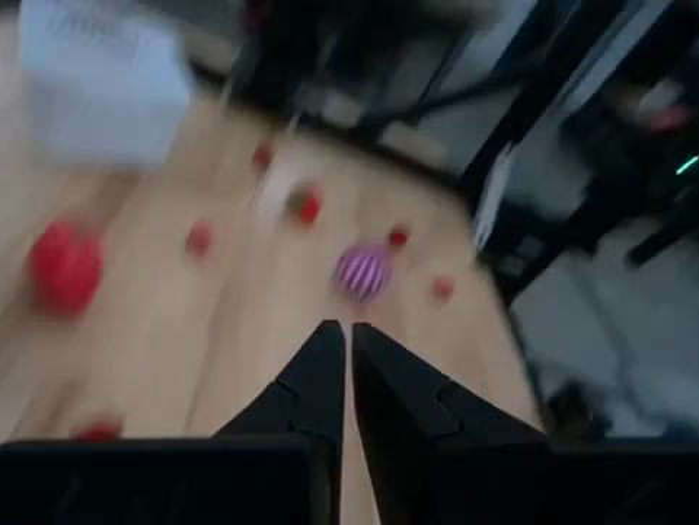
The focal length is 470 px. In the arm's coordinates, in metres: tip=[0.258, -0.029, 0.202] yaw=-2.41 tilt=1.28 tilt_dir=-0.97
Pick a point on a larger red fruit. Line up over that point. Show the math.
Larger red fruit: at (66, 248)
Where the gripper would land: below the picture
Error right in the picture ≈ -0.115 m
Error up in the picture ≈ 0.183 m
Picture right, in the arm's axes = (cos(yaw), sin(yaw)) = (cos(-2.41), sin(-2.41)) = (-0.744, -0.668)
Picture up, in the arm's axes = (-sin(yaw), cos(yaw)) = (0.668, -0.744)
Move = error right × picture right + error up × picture up = -0.115 × (-0.744, -0.668) + 0.183 × (0.668, -0.744) = (0.208, -0.059) m
Target = tip + move = (0.258, -0.029) + (0.208, -0.059) = (0.466, -0.088) m
Length of the move = √(0.208² + (-0.059)²) = 0.216 m
Lined up before moving (within 0.02 m)? 0.216 ≥ 0.02, so no
